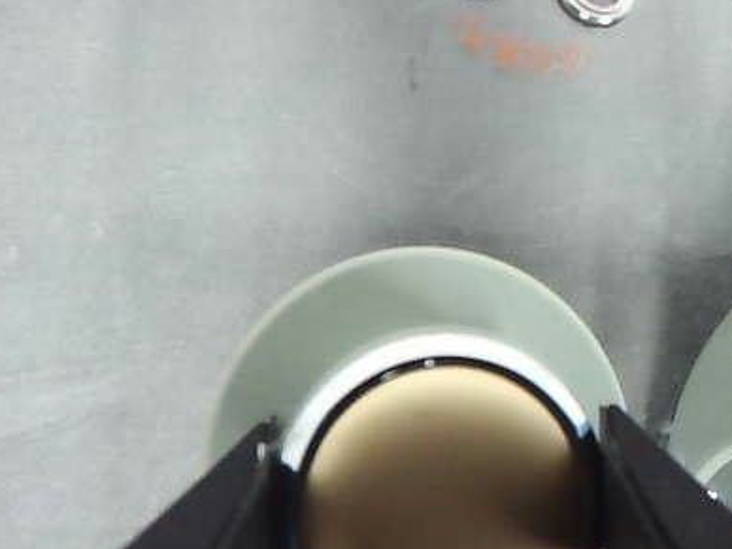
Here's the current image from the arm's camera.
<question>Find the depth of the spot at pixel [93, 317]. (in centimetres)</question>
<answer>approximately 39.2 centimetres</answer>
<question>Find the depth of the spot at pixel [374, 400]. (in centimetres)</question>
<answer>approximately 9.7 centimetres</answer>
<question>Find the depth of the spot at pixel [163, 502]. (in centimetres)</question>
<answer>approximately 38.5 centimetres</answer>
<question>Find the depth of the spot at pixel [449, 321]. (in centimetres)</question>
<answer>approximately 11.4 centimetres</answer>
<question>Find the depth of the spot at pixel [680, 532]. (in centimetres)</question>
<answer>approximately 7.6 centimetres</answer>
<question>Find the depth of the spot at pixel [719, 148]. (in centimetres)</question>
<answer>approximately 38.7 centimetres</answer>
